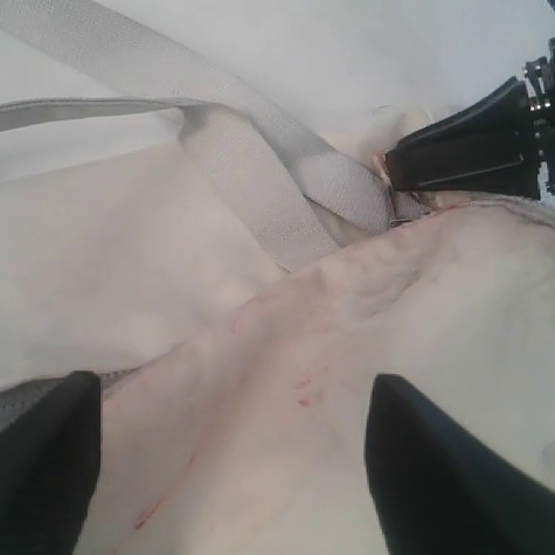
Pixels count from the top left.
Q1. Measure the gap from the fingertips to the wide grey webbing strap at column 82, row 34. [mm] A rough figure will do.
A1. roughly 268 millimeters

